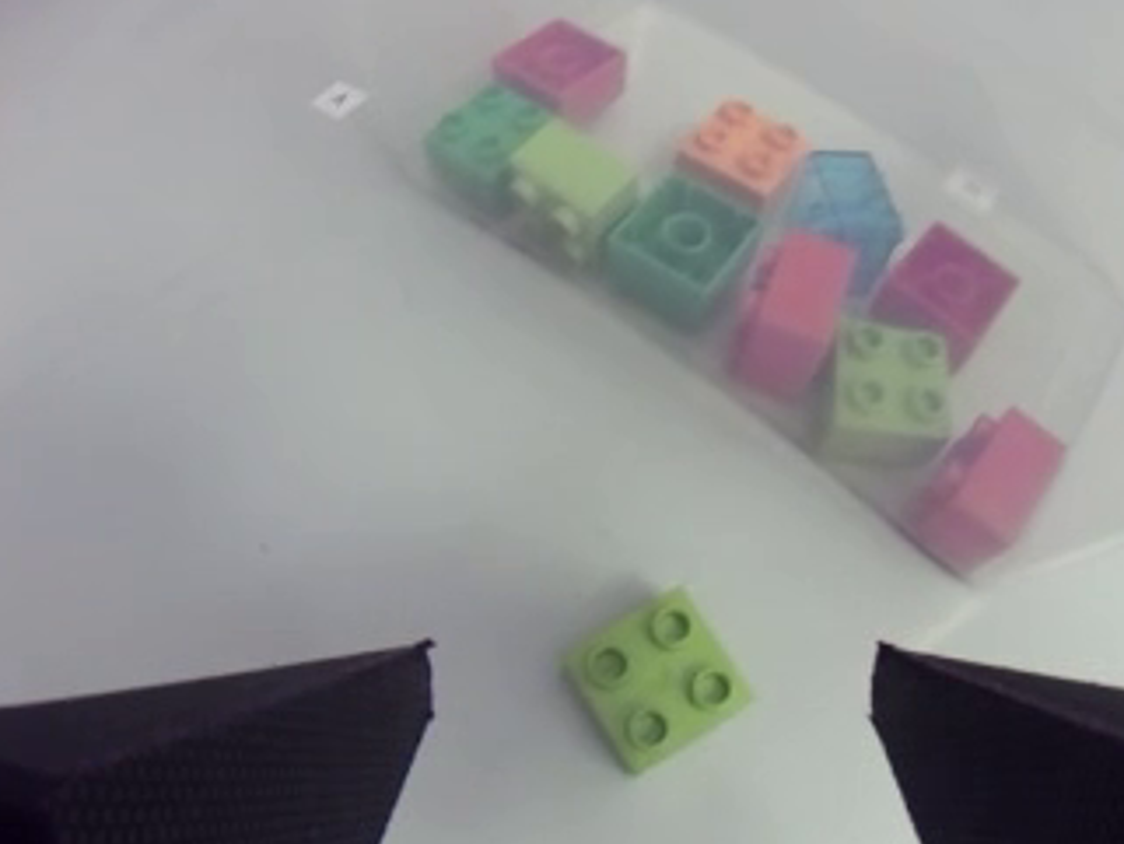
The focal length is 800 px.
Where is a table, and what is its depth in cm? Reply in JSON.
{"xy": [99, 397], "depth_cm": 20.2}
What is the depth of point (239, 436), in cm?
20.1
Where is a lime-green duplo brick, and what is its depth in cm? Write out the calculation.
Position in the image: (663, 674)
Edge pixels: (617, 621), (696, 745)
Size in the image = √((696 − 617)² + (745 − 621)²) = 147 px
True size ≈ 3.2 cm
Distance = focal length × true size ÷ size in the image = 800 × 3.2 ÷ 147 = 17.4 cm
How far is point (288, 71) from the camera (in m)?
0.263
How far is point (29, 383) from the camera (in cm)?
20.1
